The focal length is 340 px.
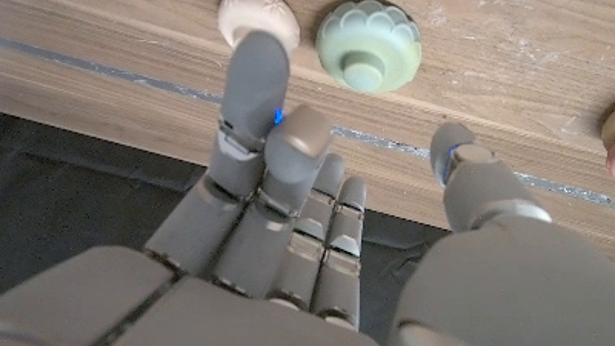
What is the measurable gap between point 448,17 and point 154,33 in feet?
0.683

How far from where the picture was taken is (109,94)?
405mm

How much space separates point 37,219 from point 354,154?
1.707ft

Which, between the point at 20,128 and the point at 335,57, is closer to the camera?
the point at 335,57

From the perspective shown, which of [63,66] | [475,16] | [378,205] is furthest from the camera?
[378,205]

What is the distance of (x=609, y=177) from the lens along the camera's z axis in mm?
299

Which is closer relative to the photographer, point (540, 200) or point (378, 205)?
point (540, 200)

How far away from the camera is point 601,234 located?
428 millimetres

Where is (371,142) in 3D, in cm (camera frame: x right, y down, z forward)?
(6.4, -2.7, 34.9)

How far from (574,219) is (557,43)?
1.003 ft

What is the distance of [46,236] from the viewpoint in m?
0.547

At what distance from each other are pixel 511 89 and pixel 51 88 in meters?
0.485

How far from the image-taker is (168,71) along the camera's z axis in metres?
0.326

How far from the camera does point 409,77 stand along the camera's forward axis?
22.1 cm

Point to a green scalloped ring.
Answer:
[368, 40]

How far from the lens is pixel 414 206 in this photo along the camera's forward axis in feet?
1.658

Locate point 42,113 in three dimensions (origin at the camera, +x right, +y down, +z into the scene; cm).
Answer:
(-39.4, -7.9, 53.3)

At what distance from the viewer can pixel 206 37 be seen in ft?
0.867
